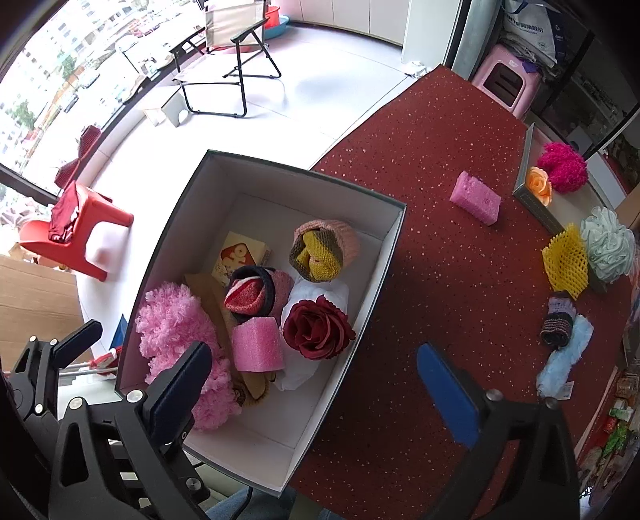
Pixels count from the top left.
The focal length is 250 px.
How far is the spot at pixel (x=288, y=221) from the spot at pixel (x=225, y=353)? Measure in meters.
0.167 meters

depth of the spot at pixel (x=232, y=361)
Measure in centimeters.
23.5 centimeters

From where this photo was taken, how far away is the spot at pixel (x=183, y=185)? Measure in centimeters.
97.6 centimeters

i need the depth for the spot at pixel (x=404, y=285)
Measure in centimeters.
26.9 centimeters

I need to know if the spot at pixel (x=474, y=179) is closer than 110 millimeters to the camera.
no

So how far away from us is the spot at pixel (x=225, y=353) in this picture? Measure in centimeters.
23.3 centimeters

